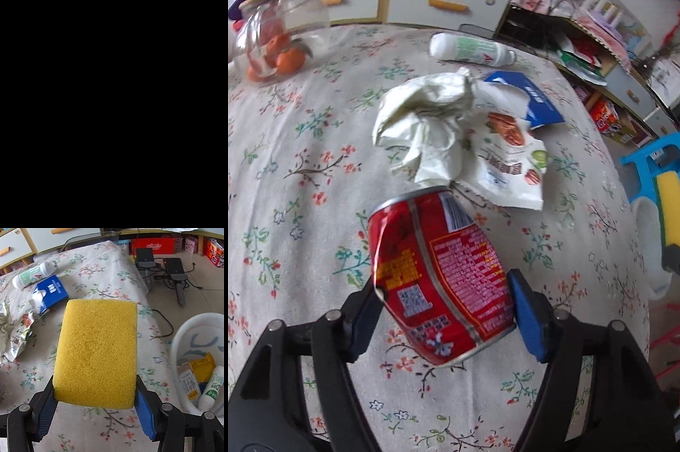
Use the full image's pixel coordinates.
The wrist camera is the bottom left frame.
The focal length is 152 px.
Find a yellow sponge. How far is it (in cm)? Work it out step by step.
Location: (97, 351)
Endpoints: (57, 350), (137, 356)
Apparent span = sqrt((137 - 57)^2 + (356 - 350)^2) = 80 px
Real span ≈ 5.7 cm
Distance = focal length * real span / apparent span = 152 * 5.7 / 80 = 10.8 cm
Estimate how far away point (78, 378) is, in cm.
9.9
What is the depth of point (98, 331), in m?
0.109
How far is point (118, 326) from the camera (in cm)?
10.9
